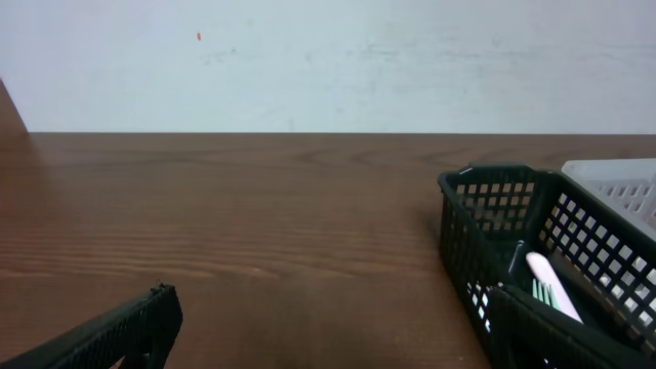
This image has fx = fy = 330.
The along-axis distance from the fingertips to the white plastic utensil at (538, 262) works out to 18.2 cm.
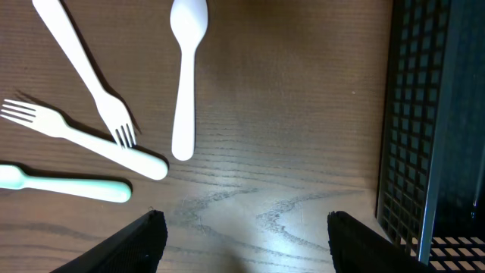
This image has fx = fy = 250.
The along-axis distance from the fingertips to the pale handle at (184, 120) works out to 15.1 cm.
